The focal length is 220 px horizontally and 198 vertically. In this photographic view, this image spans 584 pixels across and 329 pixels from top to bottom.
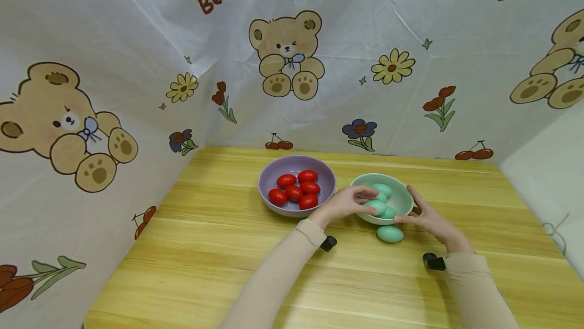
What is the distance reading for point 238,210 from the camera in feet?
2.04

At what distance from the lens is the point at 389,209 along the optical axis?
0.54m

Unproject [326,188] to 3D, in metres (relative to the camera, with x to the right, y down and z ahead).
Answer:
(0.096, 0.074, 0.610)

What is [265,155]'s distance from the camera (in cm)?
77.9

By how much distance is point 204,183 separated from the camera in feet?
2.28

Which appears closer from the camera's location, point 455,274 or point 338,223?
point 455,274

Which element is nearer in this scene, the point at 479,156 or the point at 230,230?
the point at 230,230

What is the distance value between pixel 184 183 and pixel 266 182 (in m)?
0.28

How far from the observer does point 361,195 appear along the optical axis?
52.4 centimetres

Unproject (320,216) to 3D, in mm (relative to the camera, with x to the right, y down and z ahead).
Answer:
(57, 116, 444)

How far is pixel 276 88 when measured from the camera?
2.012ft

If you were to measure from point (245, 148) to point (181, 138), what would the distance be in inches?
8.21

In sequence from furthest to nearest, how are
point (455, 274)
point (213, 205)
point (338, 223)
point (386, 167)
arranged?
point (386, 167) → point (213, 205) → point (338, 223) → point (455, 274)

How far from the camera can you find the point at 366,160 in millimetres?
743

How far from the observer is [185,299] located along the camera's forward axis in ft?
1.51

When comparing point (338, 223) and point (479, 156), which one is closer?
point (338, 223)

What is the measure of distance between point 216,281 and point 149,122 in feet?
1.40

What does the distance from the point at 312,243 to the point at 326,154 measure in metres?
0.41

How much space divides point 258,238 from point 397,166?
1.606ft

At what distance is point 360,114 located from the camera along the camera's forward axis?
0.62 m

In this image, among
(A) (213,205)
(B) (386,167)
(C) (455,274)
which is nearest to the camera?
(C) (455,274)

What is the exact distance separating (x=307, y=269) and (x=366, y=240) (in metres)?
0.16

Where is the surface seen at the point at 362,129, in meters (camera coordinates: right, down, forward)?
(0.210, -0.115, 0.658)
